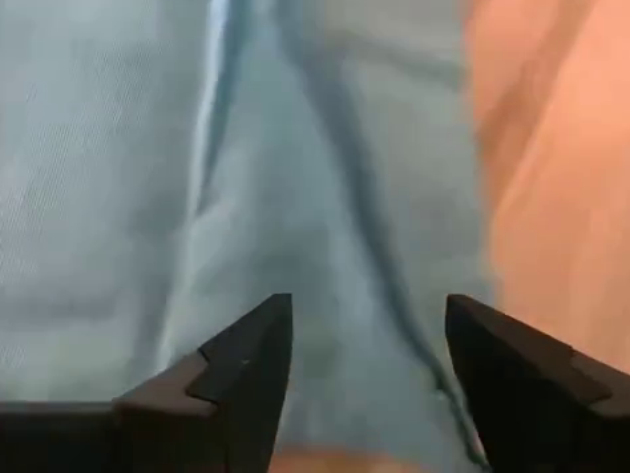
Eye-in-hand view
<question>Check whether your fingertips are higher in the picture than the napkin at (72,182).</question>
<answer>No.</answer>
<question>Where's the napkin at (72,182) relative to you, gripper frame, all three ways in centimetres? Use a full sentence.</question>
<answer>My fingers reach the napkin at (72,182) once I move 7.8 cm left, 3.1 cm up and 1.5 cm forward.</answer>
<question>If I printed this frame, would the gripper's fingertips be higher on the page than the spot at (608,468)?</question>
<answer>Yes.</answer>
